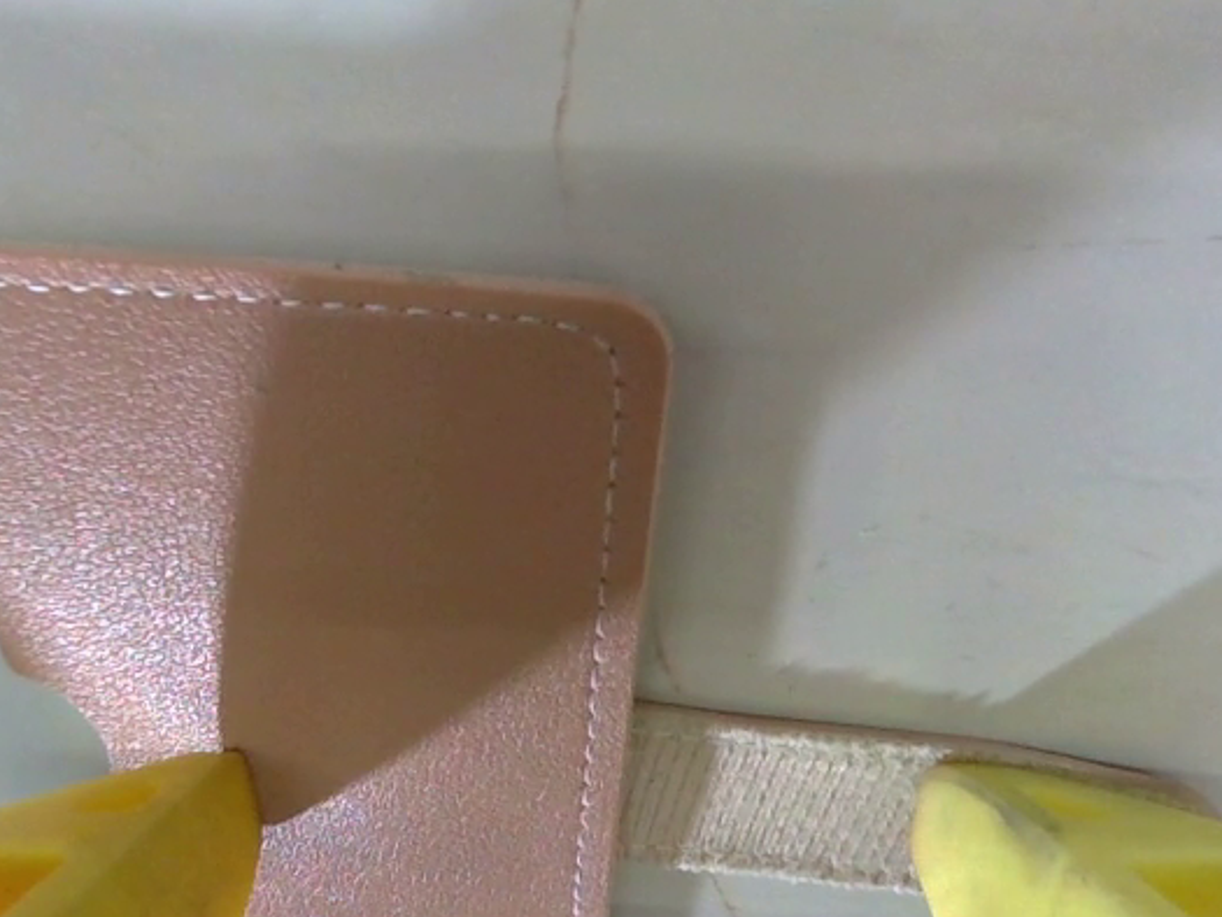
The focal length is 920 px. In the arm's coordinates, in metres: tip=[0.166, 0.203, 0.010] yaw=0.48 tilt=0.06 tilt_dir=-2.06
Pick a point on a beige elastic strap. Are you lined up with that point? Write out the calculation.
Beige elastic strap: pixel (776, 799)
Where the gripper would land: (597, 799)
Gap right in the image ≈ 0.017 m
Gap up in the image ≈ 0.003 m
Image right, in the arm's axes = (cos(yaw), sin(yaw)) = (cos(0.48), sin(0.48)) = (0.887, 0.462)
Image up, in the arm's axes = (-sin(yaw), cos(yaw)) = (-0.462, 0.887)
Move = gap right * image right + gap up * image up = 0.017 * (0.887, 0.462) + 0.003 * (-0.462, 0.887) = (0.014, 0.011) m
Target = tip + move = (0.166, 0.203) + (0.014, 0.011) = (0.180, 0.214) m
Distance to move = sqrt(0.014^2 + 0.011^2) = 0.018 m
Lined up (within 0.02 m)? 0.018 < 0.02, so yes
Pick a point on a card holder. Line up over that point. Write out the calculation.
Card holder: pixel (310, 520)
Where the gripper would land: (597, 799)
Gap right in the image ≈ -0.024 m
Gap up in the image ≈ 0.035 m
Image right, in the arm's axes = (cos(yaw), sin(yaw)) = (cos(0.48), sin(0.48)) = (0.887, 0.462)
Image up, in the arm's axes = (-sin(yaw), cos(yaw)) = (-0.462, 0.887)
Move = gap right * image right + gap up * image up = -0.024 * (0.887, 0.462) + 0.035 * (-0.462, 0.887) = (-0.037, 0.020) m
Target = tip + move = (0.166, 0.203) + (-0.037, 0.020) = (0.129, 0.223) m
Distance to move = sqrt((-0.037)^2 + 0.020^2) = 0.042 m
Lined up already (within 0.02 m)? 0.042 >= 0.02, so no
